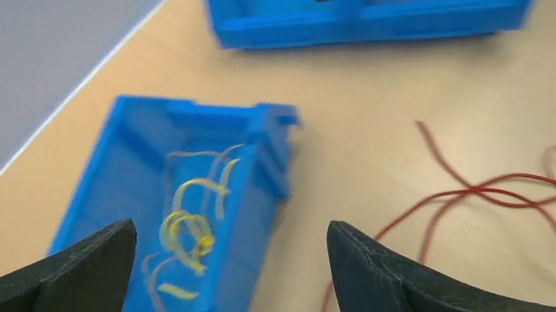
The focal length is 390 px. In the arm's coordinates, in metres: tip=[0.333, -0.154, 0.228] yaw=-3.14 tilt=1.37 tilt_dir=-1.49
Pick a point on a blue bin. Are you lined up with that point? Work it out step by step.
Blue bin: pixel (137, 165)
Spot straight below the gripper: (328, 310)
Offset right in the picture ≈ -0.159 m
Offset up in the picture ≈ 0.135 m
Picture right, in the arm's axes = (cos(yaw), sin(yaw)) = (cos(-3.14), sin(-3.14)) = (-1.000, -0.002)
Picture up, in the arm's axes = (-sin(yaw), cos(yaw)) = (0.002, -1.000)
Move = offset right × picture right + offset up × picture up = -0.159 × (-1.000, -0.002) + 0.135 × (0.002, -1.000) = (0.159, -0.135) m
New position = tip + move = (0.333, -0.154) + (0.159, -0.135) = (0.492, -0.289) m
Length of the move = √(0.159² + (-0.135)²) = 0.209 m
Lined up (within 0.02 m)? 0.209 ≥ 0.02, so no
